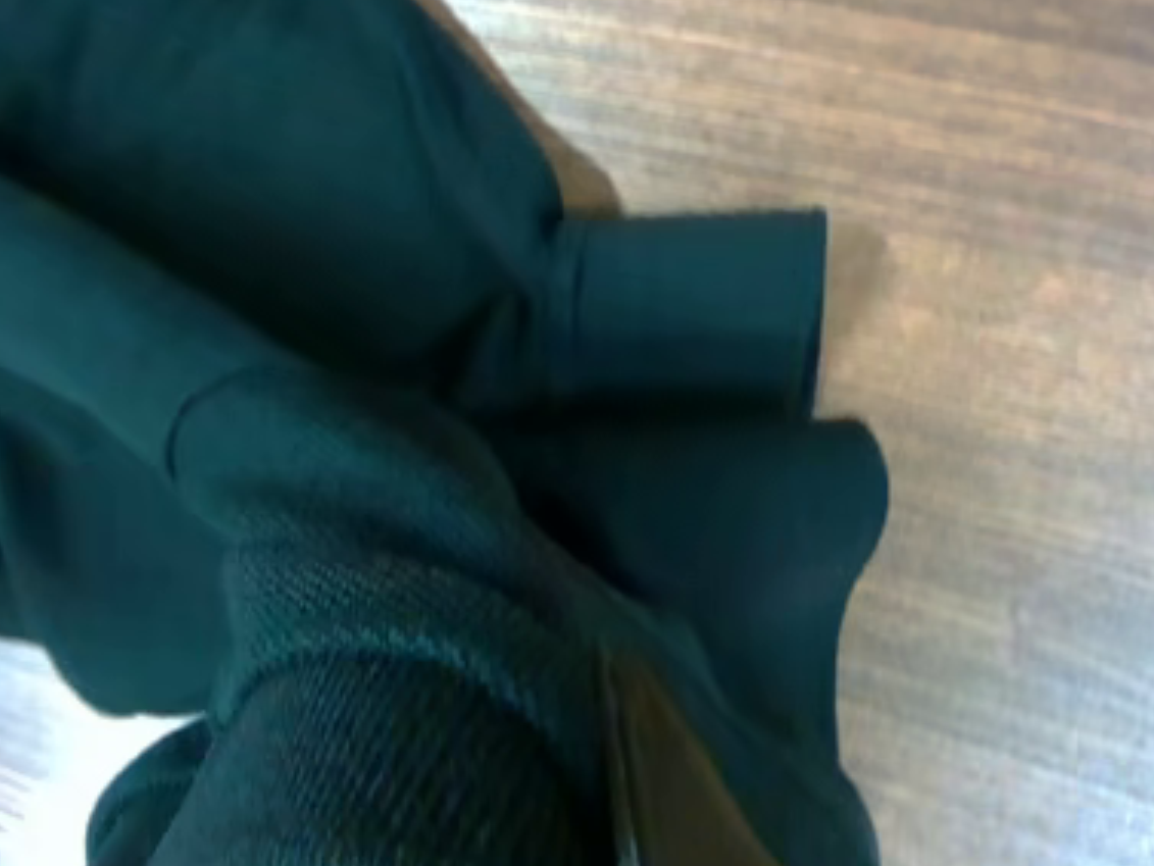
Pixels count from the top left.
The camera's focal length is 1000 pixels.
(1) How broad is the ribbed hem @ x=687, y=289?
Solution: 4.6cm
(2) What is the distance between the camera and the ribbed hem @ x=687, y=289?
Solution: 25.0cm
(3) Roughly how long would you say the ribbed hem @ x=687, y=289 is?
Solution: 6.8cm
